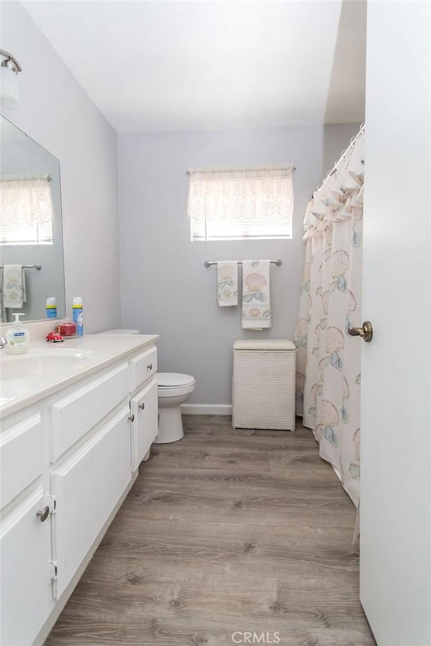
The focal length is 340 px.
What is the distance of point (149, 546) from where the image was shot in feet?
4.50

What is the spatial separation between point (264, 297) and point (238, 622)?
204 cm

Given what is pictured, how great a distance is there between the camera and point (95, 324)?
2436 mm

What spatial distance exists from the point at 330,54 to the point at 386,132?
4.89 ft

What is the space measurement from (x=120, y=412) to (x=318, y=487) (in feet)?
3.70

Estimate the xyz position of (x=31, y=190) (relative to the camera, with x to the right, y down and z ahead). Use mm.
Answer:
(-907, -655, 1655)

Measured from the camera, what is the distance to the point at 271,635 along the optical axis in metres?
1.01

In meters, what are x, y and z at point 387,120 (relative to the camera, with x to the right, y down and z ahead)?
(0.43, -0.51, 0.85)

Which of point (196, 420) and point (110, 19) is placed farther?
point (196, 420)

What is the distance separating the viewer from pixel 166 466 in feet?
6.59

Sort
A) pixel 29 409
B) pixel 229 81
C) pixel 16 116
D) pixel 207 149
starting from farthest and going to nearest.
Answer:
pixel 207 149 → pixel 229 81 → pixel 16 116 → pixel 29 409

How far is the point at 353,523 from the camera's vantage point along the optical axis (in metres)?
1.49

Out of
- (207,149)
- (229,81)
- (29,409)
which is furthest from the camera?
(207,149)

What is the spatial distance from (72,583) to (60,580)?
24cm

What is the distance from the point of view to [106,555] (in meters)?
1.32

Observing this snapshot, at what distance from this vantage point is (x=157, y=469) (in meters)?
1.98

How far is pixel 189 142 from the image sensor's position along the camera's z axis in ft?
9.05

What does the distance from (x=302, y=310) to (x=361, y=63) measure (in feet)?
5.30

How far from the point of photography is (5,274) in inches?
58.9

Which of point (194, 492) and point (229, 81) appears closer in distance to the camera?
point (194, 492)

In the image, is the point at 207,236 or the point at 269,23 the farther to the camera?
the point at 207,236

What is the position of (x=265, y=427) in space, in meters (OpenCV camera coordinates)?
(0.39, 0.81, 2.59)

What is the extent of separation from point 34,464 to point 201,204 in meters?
2.39
